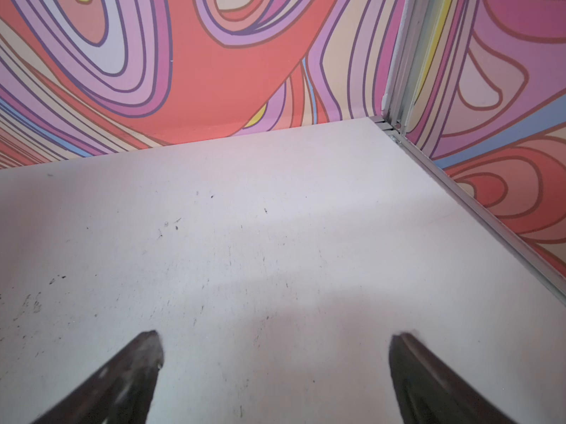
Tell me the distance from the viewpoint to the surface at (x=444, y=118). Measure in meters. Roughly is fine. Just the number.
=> 0.34
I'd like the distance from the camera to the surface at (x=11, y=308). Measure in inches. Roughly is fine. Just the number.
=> 8
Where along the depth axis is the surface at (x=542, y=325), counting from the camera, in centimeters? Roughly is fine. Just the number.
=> 17
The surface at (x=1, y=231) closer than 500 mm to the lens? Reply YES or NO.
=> YES
